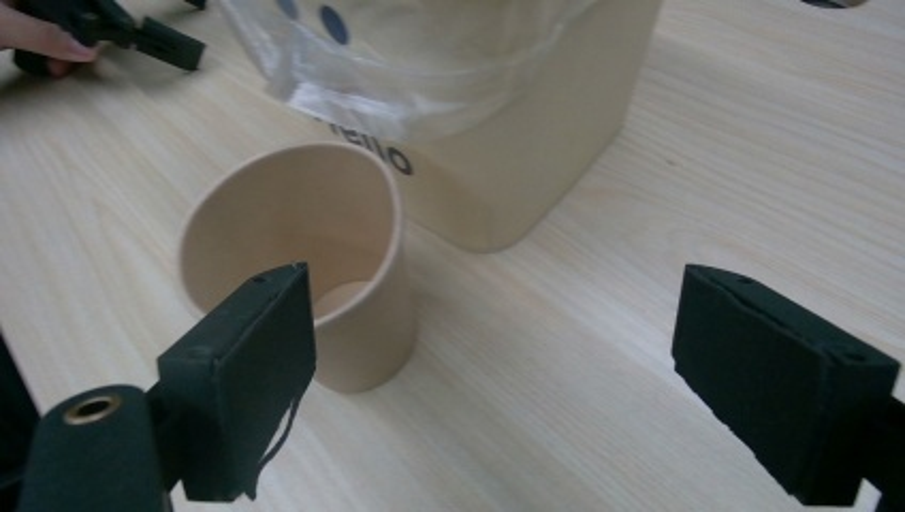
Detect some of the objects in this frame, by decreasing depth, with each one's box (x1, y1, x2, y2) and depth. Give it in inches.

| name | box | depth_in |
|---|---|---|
| beige plastic cup | [179, 143, 416, 393] | 7.4 |
| beige plastic bin | [320, 0, 662, 252] | 7.4 |
| clear plastic bag | [220, 0, 598, 141] | 5.8 |

